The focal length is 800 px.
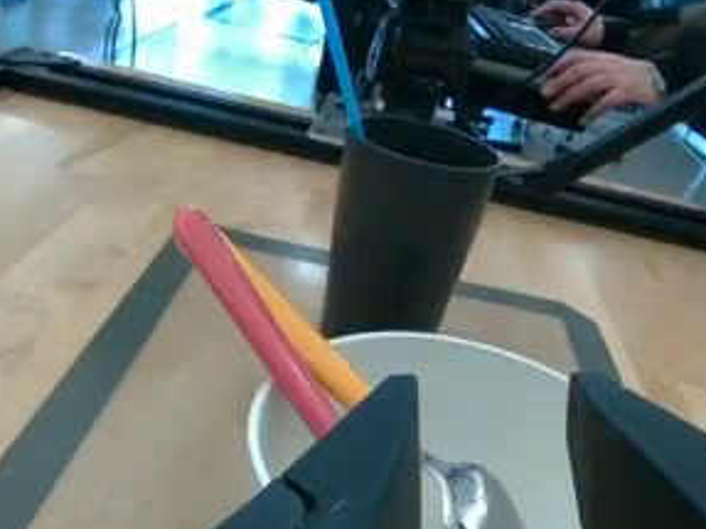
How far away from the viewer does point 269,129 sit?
29.55 inches

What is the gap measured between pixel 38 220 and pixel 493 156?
11.76 inches

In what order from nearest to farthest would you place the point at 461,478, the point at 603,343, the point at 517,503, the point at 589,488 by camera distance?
the point at 589,488
the point at 461,478
the point at 517,503
the point at 603,343

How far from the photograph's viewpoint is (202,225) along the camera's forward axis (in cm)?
28.2

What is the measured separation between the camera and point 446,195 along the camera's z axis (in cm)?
35.6

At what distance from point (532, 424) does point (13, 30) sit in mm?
4963

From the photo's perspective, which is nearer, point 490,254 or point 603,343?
point 603,343

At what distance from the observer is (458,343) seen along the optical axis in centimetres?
33.4

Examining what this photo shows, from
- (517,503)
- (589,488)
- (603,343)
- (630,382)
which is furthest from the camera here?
(603,343)

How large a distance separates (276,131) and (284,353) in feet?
1.622

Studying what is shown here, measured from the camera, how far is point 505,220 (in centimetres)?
70.7

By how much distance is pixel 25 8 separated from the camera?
17.159ft

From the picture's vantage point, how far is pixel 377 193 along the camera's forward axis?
0.361 meters

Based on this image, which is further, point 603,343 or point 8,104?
point 8,104

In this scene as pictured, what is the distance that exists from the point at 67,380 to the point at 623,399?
33.2cm

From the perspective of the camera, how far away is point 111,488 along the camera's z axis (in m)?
0.321

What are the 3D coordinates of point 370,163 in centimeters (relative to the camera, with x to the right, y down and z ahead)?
(0.9, -4.5, 35.8)

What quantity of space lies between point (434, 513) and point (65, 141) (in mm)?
490

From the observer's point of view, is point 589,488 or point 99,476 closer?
point 589,488

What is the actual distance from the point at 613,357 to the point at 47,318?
0.338 m

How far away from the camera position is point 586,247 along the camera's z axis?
0.682 m

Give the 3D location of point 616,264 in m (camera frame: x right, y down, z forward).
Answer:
(0.224, 0.000, 0.660)

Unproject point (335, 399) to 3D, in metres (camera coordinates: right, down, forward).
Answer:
(-0.005, 0.048, 0.286)
